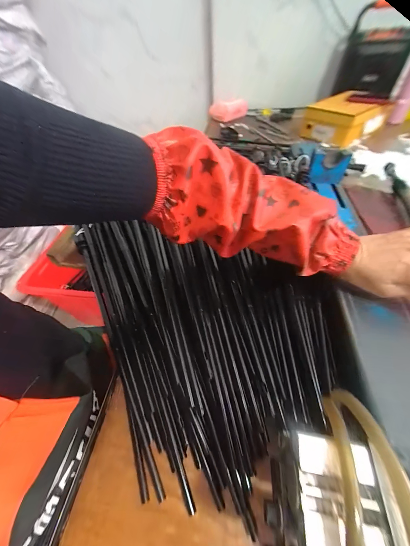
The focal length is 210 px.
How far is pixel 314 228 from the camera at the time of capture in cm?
24.1

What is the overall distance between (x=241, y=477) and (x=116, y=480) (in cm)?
13.9

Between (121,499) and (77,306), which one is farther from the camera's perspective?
(77,306)

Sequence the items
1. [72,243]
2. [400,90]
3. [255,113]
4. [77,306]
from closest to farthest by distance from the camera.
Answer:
[72,243] < [77,306] < [400,90] < [255,113]

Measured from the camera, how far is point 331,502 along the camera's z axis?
11.1 centimetres

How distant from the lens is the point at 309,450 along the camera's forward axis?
12.4 centimetres

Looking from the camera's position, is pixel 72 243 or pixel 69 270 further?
pixel 69 270

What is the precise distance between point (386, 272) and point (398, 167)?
758mm

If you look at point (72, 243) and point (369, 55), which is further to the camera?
point (369, 55)

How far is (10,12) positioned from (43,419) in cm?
156.6

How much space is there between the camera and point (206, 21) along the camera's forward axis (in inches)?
37.54

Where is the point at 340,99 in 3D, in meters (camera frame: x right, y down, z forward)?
(0.543, -0.696, 0.836)

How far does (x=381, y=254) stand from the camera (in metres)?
0.233

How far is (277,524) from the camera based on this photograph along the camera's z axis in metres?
0.134

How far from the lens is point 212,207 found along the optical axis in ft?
0.733

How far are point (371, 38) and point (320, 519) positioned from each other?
136.5cm

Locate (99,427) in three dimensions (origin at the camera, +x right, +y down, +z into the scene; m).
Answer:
(-0.137, 0.201, 0.271)

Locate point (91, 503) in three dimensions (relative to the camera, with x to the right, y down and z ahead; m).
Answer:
(-0.122, 0.248, 0.224)

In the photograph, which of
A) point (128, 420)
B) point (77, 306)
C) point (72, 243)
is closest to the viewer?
point (128, 420)

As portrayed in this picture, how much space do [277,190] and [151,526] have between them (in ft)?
1.267

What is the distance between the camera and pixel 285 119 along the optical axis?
100.4cm

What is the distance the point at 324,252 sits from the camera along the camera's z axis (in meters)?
0.240

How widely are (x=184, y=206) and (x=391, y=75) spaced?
1.300 m
